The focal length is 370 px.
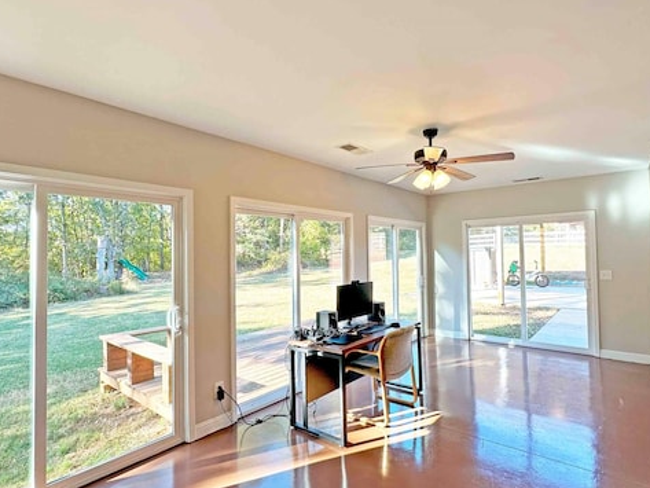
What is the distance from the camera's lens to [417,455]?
281cm

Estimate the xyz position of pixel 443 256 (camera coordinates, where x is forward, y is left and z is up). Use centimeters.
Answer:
(670, -216, -23)

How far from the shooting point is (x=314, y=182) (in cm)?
448

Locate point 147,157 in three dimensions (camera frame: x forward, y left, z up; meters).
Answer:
(3.00, 1.39, 0.68)

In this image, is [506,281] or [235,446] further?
[506,281]

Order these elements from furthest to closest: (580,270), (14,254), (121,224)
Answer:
1. (580,270)
2. (121,224)
3. (14,254)

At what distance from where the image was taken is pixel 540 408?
3512 millimetres

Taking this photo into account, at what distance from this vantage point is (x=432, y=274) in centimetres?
683

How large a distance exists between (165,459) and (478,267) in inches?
211

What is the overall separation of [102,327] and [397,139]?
116 inches

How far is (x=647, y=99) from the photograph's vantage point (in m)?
2.60

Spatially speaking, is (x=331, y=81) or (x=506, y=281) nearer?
(x=331, y=81)

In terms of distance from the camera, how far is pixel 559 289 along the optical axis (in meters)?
5.53

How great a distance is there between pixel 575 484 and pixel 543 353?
3401 mm

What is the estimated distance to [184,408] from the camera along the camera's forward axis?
3173 mm

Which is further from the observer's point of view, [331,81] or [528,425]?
[528,425]

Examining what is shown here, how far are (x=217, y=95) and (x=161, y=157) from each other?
2.64 feet

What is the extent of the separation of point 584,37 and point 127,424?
3916 mm

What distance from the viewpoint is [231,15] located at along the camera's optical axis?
1754 mm

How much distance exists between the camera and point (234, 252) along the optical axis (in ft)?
11.7

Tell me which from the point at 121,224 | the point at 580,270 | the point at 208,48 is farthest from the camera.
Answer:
the point at 580,270

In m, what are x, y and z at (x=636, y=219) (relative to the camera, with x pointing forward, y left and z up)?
(4.88, -4.24, 0.34)

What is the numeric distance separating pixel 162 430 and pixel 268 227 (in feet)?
6.81
